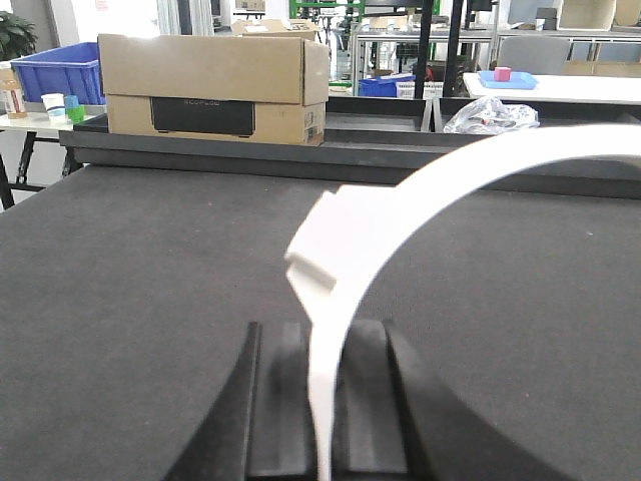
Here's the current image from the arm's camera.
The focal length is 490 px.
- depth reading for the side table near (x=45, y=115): 1.75 metres
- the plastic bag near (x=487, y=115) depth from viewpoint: 1.66 metres
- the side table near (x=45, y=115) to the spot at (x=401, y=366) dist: 1.97 metres
